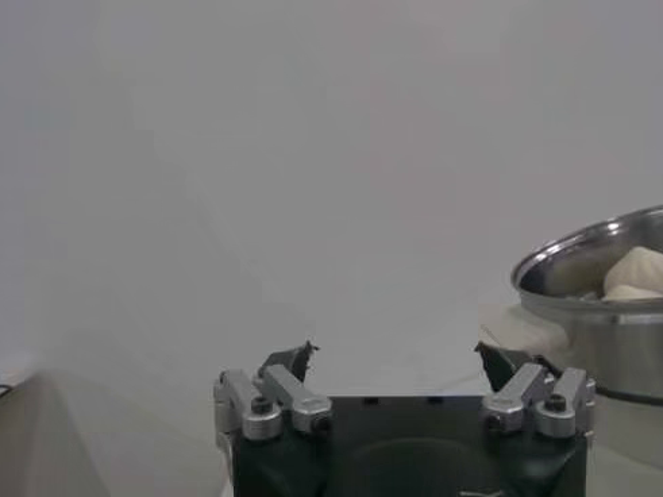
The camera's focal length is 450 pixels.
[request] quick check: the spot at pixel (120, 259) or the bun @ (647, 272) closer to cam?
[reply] bun @ (647, 272)
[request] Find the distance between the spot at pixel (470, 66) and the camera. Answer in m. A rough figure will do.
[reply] 0.66
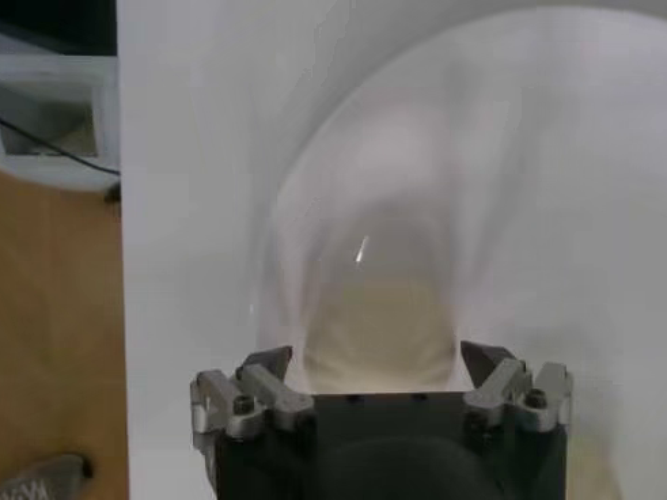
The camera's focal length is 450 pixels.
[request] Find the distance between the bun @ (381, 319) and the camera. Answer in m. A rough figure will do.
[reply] 0.27
